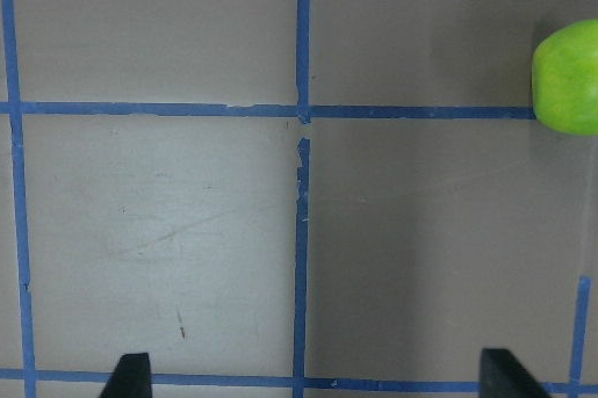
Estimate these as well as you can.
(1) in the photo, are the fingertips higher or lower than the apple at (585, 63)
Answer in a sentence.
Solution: The fingertips are lower in the photo.
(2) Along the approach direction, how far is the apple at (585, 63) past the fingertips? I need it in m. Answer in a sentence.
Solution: Projected onto the approach axis, the distance from the fingertips to the apple at (585, 63) comes to 0.224 meters.
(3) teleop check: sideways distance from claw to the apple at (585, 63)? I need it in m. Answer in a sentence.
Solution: Measured left/right from the fingertips, the apple at (585, 63) sits 0.202 meters right.
